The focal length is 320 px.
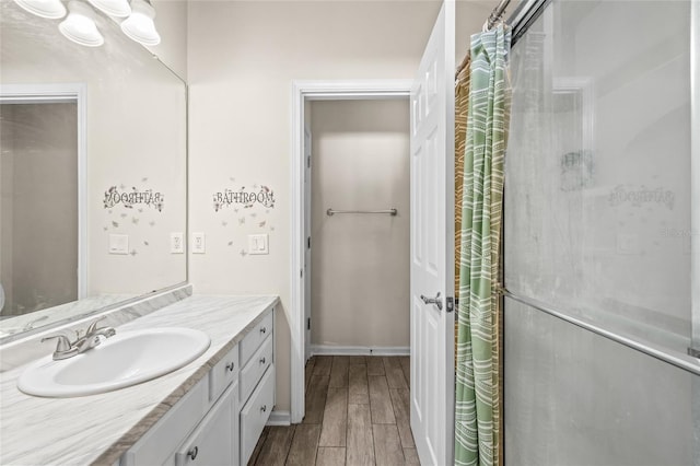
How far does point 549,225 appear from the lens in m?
1.07

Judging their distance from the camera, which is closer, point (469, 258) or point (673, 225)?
point (673, 225)

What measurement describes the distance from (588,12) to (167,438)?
1659 millimetres

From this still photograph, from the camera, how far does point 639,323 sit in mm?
731

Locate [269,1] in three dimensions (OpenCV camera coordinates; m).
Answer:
(-0.50, -1.43, 1.97)

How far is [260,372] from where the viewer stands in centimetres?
168

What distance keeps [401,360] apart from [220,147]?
237 cm

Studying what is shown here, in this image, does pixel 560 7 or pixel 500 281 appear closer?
pixel 560 7

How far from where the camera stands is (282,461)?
1671mm

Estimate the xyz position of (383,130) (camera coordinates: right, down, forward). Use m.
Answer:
(0.32, -0.99, 3.08)

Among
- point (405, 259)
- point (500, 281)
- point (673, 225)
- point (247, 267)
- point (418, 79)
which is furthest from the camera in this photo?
point (405, 259)

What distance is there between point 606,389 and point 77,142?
6.28ft

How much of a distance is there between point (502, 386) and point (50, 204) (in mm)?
1893

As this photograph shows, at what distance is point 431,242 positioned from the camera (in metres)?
1.40

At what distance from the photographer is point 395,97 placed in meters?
2.00

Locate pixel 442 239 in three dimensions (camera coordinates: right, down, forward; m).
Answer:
(0.35, 0.02, 1.21)

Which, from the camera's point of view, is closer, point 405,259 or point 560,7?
point 560,7

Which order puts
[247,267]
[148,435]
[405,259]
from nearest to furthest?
1. [148,435]
2. [247,267]
3. [405,259]

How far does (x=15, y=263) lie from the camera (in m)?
1.02

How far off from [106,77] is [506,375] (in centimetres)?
213

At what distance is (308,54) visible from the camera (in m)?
1.98

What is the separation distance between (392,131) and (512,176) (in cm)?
195

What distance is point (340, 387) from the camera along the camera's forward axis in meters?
2.45
